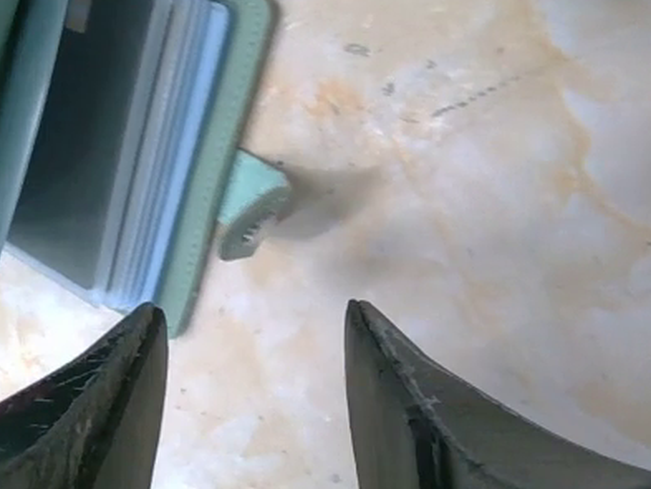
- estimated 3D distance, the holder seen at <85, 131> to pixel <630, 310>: 5.9 inches
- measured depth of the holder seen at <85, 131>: 7.8 inches
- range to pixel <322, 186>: 7.6 inches
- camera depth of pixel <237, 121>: 7.7 inches
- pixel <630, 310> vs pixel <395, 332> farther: Pixel <630, 310>
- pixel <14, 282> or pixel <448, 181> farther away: Pixel <14, 282>
